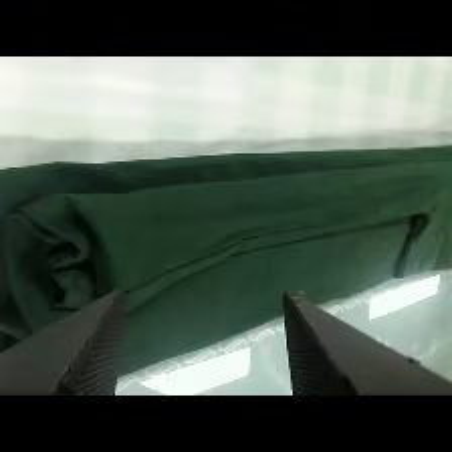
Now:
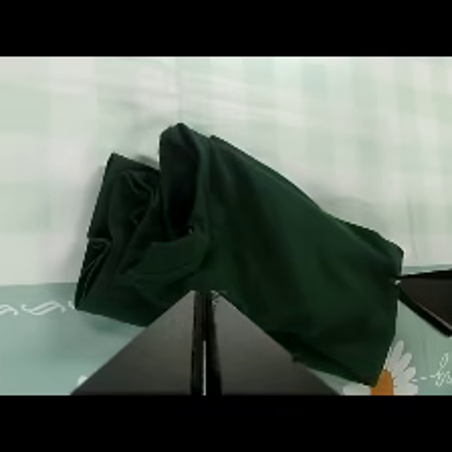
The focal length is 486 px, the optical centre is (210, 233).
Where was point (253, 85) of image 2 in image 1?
[320, 85]
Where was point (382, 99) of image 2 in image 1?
[432, 91]
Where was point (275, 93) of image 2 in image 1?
[339, 94]
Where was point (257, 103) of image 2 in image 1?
[320, 109]
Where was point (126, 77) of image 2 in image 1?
[186, 86]
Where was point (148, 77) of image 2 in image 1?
[211, 84]
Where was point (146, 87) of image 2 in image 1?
[208, 99]
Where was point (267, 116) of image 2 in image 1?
[327, 124]
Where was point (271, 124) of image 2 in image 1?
[329, 134]
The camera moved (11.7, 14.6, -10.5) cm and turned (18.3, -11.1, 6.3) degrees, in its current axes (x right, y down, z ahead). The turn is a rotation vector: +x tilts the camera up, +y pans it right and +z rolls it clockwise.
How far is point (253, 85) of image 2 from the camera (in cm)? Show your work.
Same point in image 1: (320, 85)
Lens distortion: small
Corrected for the turn = (320, 85) rotated by (-18.3, 11.1, -6.3) degrees = (408, 224)
Disparity in x = 408 - 253 = 155 px
Pixels from centre = 408 - 210 = 198 px
Depth = (focal length * move right - pixels from centre * move ahead) / disparity = (486 * 11.7 - 198 * (-10.5)) / 155 = (5686.2 - (-2079)) / 155 = 7765.2 / 155 = 50.1 cm
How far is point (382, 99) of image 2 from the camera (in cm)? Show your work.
Same point in image 1: (432, 91)
Lens distortion: small
Corrected for the turn = (432, 91) rotated by (-18.3, 11.1, -6.3) degrees = (533, 214)
Disparity in x = 533 - 382 = 151 px
Pixels from centre = 533 - 210 = 323 px
Depth = (focal length * move right - pixels from centre * move ahead) / disparity = (486 * 11.7 - 323 * (-10.5)) / 151 = (5686.2 - (-3391.5)) / 151 = 9077.7 / 151 = 60.1 cm
